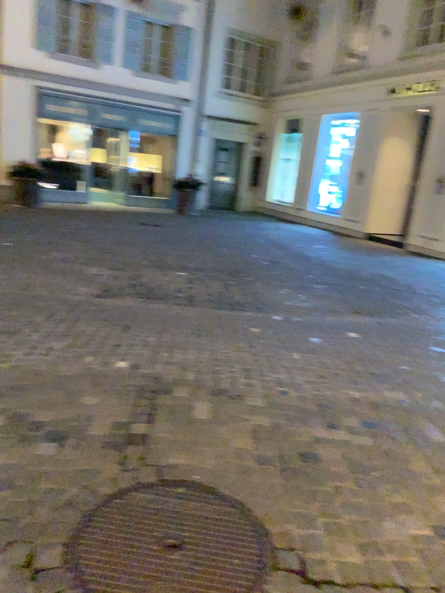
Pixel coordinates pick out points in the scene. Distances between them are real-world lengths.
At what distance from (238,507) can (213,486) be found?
158mm

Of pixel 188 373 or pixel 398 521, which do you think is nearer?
pixel 398 521

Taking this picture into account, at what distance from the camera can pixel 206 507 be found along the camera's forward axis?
1.98 metres

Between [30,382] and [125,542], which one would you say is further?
[30,382]

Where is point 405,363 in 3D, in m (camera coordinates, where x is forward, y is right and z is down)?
(3.73, 1.39, 0.56)

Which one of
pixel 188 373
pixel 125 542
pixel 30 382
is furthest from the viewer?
pixel 188 373

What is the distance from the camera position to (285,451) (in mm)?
2406

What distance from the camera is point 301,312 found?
485 centimetres

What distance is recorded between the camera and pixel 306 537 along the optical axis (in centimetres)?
187

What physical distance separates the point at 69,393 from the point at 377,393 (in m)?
1.89

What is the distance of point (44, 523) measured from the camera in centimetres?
181

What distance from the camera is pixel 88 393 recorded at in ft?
9.08

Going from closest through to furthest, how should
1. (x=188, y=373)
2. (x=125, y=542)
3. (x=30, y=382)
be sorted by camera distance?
1. (x=125, y=542)
2. (x=30, y=382)
3. (x=188, y=373)

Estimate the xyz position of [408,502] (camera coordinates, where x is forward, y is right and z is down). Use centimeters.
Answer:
(213, 81, 92)

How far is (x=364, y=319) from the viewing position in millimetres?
4797

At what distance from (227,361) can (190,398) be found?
25.0 inches

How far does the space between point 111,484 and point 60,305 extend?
251 cm

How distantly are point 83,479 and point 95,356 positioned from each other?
128cm

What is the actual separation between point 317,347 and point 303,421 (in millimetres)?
1244

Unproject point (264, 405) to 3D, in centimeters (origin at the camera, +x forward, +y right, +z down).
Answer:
(284, 25, 67)

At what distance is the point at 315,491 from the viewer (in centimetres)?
214

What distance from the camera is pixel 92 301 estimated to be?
179 inches
